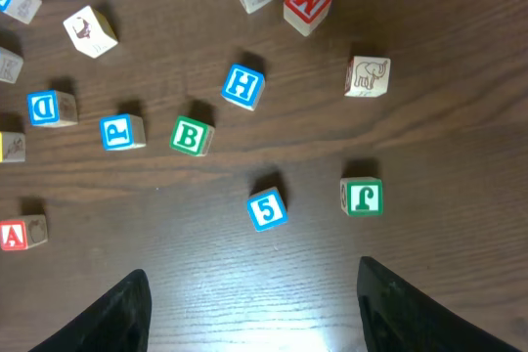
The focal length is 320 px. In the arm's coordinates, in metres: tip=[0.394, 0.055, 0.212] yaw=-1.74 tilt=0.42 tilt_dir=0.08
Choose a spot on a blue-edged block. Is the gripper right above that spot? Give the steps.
Blue-edged block: pixel (265, 205)
Going straight down, the gripper lands at: (269, 210)
Offset right in the image ≈ -0.003 m
Offset up in the image ≈ 0.005 m
Image right, in the arm's axes = (cos(yaw), sin(yaw)) = (cos(-1.74), sin(-1.74)) = (-0.168, -0.986)
Image up, in the arm's axes = (-sin(yaw), cos(yaw)) = (0.986, -0.168)
Move = offset right × image right + offset up × image up = -0.003 × (-0.168, -0.986) + 0.005 × (0.986, -0.168) = (0.005, 0.002) m
Goal = tip + move = (0.394, 0.055) + (0.005, 0.002) = (0.399, 0.057) m
Distance to move = √(0.005² + 0.002²) = 0.005 m
Lined up (within 0.02 m)? 0.005 < 0.02, so yes
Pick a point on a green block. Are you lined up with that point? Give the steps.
Green block: pixel (361, 190)
Going straight down, the gripper lands at: (269, 210)
Offset right in the image ≈ 0.080 m
Offset up in the image ≈ 0.020 m
Image right, in the arm's axes = (cos(yaw), sin(yaw)) = (cos(-1.74), sin(-1.74)) = (-0.168, -0.986)
Image up, in the arm's axes = (-sin(yaw), cos(yaw)) = (0.986, -0.168)
Move = offset right × image right + offset up × image up = 0.080 × (-0.168, -0.986) + 0.020 × (0.986, -0.168) = (0.006, -0.082) m
Goal = tip + move = (0.394, 0.055) + (0.006, -0.082) = (0.400, -0.027) m
Distance to move = √(0.006² + (-0.082)²) = 0.082 m
Lined up (within 0.02 m)? 0.082 ≥ 0.02, so no
